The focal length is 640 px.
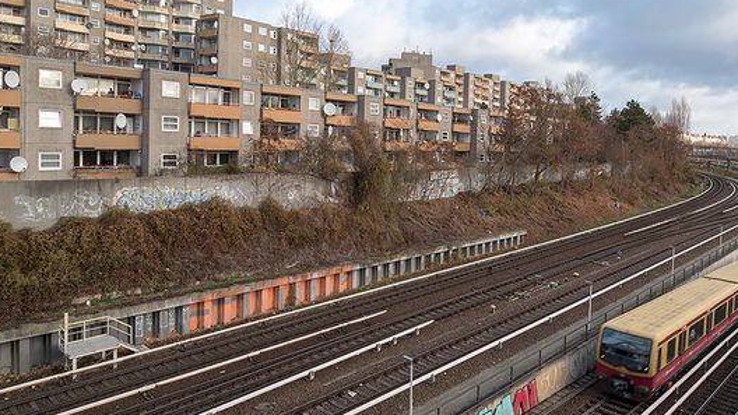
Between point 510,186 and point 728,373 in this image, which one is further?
point 510,186

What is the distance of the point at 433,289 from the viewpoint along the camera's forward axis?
1180 inches

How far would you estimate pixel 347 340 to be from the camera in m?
23.2

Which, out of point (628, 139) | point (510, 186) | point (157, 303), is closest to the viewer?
point (157, 303)

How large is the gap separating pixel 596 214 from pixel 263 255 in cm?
3250

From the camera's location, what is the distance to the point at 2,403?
19.0 metres

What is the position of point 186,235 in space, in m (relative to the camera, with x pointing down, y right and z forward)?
(1.22, -7.65, 29.15)

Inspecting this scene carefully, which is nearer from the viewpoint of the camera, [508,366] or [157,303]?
[508,366]

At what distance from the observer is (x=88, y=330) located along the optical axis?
22.9m

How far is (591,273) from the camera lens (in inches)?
1310

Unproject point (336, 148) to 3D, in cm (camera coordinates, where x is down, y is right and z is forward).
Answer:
(-327, -168, 3665)

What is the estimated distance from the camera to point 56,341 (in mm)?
22131

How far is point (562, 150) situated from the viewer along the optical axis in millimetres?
54239

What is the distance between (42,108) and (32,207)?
8.22 metres

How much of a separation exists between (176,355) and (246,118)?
873 inches

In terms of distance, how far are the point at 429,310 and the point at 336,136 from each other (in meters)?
15.6

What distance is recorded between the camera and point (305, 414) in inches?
699

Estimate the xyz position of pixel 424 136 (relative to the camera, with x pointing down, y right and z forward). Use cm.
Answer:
(-665, 531, 5999)

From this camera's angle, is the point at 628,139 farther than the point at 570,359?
Yes

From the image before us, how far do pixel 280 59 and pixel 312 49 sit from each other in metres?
7.34

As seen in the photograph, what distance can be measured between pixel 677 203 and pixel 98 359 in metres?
57.4

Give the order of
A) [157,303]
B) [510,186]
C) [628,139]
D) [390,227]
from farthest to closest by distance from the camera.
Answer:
1. [628,139]
2. [510,186]
3. [390,227]
4. [157,303]

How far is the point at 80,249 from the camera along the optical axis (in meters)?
26.3
